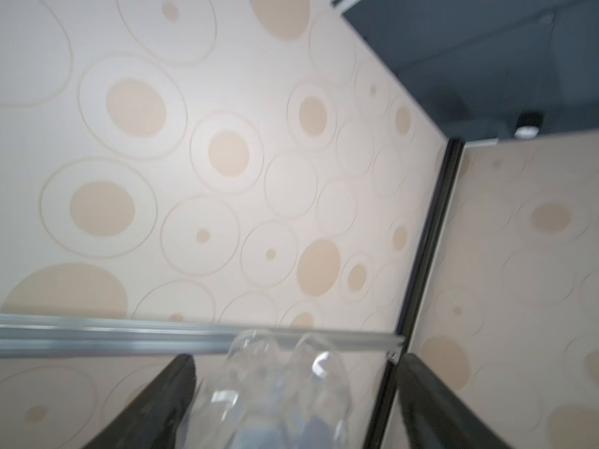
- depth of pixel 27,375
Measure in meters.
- approx. 0.264 meters
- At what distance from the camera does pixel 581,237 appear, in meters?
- approx. 0.464 meters
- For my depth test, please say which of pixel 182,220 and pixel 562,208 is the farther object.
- pixel 562,208
